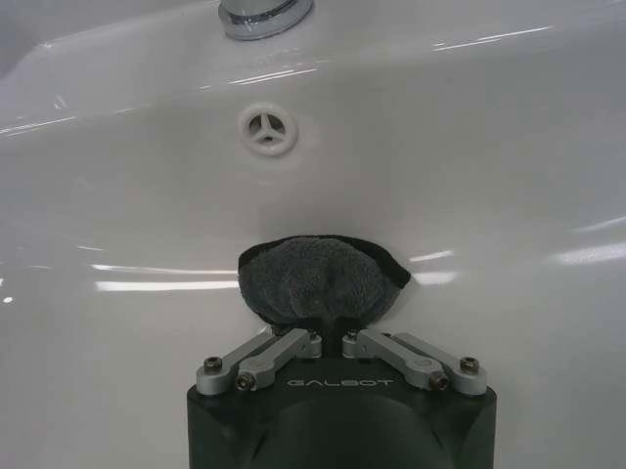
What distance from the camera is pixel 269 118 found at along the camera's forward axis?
0.176m

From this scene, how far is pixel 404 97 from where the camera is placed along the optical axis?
164 mm

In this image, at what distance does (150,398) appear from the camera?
23.6cm

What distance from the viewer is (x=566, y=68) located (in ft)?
0.495

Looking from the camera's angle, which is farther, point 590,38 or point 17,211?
point 17,211

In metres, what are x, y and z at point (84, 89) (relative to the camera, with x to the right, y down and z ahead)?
(-0.118, -0.079, 0.202)

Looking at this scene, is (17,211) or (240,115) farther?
(17,211)

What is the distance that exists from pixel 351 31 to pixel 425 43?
3.3 centimetres

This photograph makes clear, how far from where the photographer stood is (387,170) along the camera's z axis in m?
0.189

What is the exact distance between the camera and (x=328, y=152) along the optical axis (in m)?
0.184

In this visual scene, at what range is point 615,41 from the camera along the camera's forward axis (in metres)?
0.137

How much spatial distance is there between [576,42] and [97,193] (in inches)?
10.00

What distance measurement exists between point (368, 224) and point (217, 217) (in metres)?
0.090

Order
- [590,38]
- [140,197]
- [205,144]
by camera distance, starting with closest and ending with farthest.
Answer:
[590,38], [205,144], [140,197]

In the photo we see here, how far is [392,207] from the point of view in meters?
0.201

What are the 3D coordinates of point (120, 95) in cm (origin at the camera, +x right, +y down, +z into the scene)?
(-9.4, -7.3, 19.3)

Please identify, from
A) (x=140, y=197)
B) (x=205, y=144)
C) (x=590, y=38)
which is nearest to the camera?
(x=590, y=38)

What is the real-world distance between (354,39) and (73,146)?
15.6 centimetres

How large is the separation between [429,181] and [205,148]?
113 millimetres

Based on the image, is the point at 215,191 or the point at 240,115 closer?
the point at 240,115

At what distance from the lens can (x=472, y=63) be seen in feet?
0.511

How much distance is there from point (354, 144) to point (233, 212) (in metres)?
0.083

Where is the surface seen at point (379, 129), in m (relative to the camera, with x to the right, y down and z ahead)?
(0.034, -0.049, 0.174)
